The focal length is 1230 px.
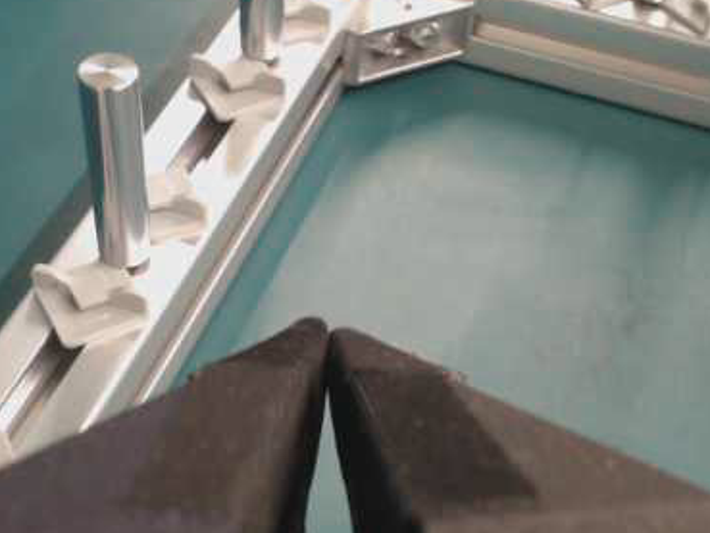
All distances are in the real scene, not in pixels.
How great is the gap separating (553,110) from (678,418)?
0.112 meters

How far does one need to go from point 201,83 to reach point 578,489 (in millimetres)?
238

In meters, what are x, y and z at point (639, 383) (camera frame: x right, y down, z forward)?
(0.069, 0.028, 0.298)

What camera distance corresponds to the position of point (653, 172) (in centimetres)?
35.2

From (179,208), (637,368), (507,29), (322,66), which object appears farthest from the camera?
(507,29)

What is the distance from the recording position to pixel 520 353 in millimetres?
301

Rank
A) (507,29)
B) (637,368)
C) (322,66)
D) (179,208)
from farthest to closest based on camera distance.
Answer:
(507,29) > (322,66) > (637,368) > (179,208)

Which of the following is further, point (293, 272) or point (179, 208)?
point (293, 272)

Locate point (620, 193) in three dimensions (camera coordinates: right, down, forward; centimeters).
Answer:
(7.4, -2.0, 34.4)

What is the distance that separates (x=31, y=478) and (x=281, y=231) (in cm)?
23.3

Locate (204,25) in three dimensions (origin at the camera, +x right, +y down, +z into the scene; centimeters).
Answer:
(-4.7, -7.5, 38.1)

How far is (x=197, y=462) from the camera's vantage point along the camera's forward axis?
0.094 m

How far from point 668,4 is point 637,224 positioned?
6.5 centimetres

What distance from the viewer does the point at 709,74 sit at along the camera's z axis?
35.7 cm

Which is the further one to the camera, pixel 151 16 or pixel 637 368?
pixel 151 16

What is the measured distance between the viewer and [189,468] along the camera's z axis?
9.3cm

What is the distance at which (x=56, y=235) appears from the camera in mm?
315

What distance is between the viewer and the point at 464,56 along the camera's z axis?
37.3cm

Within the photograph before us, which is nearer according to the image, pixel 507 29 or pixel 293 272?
pixel 293 272

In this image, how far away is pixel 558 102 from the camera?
370 mm

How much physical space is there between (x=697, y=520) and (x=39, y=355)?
7.71 inches

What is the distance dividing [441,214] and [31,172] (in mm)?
112

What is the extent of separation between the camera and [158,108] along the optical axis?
352mm
